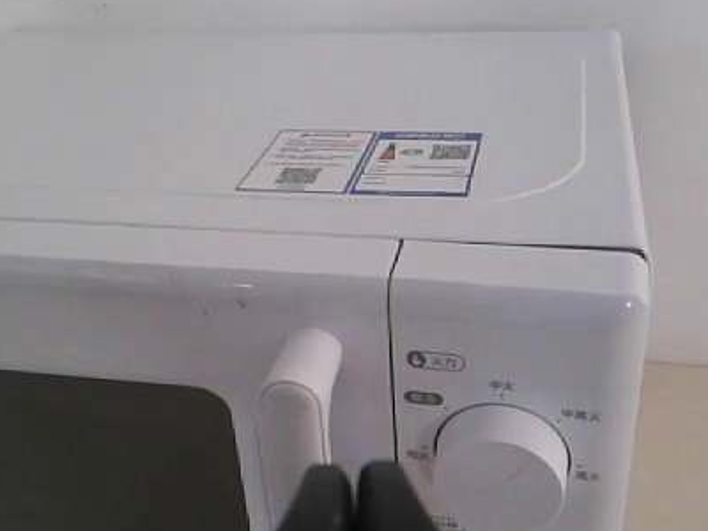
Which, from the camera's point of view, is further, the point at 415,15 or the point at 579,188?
the point at 415,15

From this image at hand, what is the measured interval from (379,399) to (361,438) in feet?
0.065

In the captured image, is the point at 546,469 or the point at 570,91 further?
the point at 570,91

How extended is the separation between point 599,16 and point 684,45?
2.11 inches

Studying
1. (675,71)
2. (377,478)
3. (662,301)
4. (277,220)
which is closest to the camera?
(377,478)

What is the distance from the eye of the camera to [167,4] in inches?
23.86

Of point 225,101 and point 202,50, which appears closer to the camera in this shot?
point 225,101

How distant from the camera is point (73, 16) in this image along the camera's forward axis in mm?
629

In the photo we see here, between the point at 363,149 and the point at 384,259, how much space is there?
100 mm

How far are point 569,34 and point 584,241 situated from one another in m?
0.270

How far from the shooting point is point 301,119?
421mm

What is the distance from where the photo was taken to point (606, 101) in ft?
1.345

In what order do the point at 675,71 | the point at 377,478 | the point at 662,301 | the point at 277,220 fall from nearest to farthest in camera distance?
the point at 377,478, the point at 277,220, the point at 675,71, the point at 662,301

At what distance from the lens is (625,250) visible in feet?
0.936

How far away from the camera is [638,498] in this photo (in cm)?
53.9

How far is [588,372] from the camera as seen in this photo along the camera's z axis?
0.277 metres

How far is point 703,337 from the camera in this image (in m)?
0.636

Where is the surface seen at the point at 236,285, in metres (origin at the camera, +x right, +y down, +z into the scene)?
(-0.040, 0.007, 0.296)

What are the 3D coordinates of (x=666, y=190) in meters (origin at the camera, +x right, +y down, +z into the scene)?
(0.209, -0.050, 0.586)

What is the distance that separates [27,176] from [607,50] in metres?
0.312

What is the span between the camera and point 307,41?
550mm

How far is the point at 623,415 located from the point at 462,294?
2.64 inches

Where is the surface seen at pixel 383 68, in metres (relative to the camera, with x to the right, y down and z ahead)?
(0.016, -0.109, 0.487)
